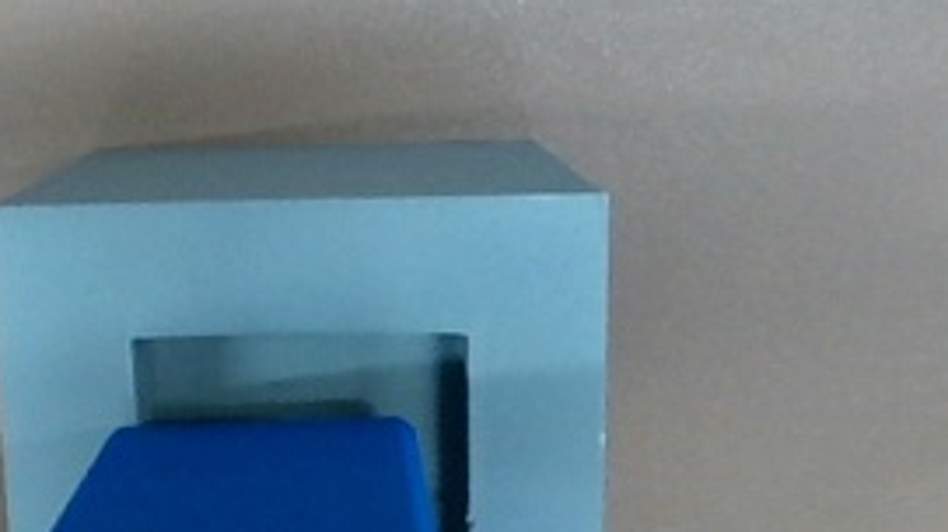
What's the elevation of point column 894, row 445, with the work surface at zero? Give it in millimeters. 0
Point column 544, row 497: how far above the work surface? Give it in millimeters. 79
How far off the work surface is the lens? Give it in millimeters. 275
